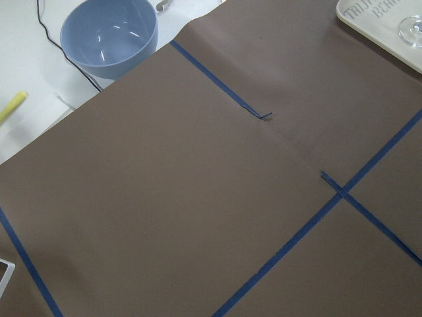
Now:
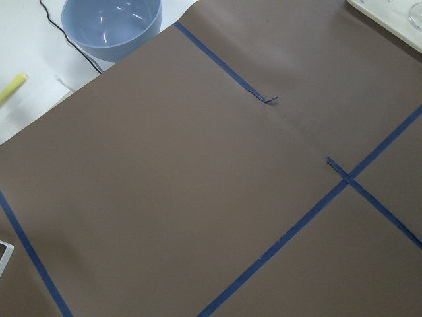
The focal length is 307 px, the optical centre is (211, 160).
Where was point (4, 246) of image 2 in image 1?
[5, 265]
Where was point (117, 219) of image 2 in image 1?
[116, 236]
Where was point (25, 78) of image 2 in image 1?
[25, 96]
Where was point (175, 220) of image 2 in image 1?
[173, 236]
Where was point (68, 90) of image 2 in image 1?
[67, 108]
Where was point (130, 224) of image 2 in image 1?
[129, 241]
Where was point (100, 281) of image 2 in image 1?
[100, 298]
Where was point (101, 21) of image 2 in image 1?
[99, 40]
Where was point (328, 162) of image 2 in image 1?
[322, 176]
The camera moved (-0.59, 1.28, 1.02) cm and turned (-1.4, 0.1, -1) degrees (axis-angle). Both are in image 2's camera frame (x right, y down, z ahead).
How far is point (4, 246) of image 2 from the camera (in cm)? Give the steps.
In image 1: (5, 265)
Lens distortion: small
With the camera's turn undone = (5, 265) rotated by (1.4, -0.1, 1) degrees = (4, 253)
Parallax in y = 253 - 246 = 7 px, too small to triangulate
Depth: about 42.8 cm
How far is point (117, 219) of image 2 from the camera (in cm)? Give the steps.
In image 1: (116, 236)
Lens distortion: small
With the camera's turn undone = (116, 236) rotated by (1.4, -0.1, 1) degrees = (115, 226)
Parallax in y = 226 - 219 = 7 px, too small to triangulate
Depth: about 43.4 cm
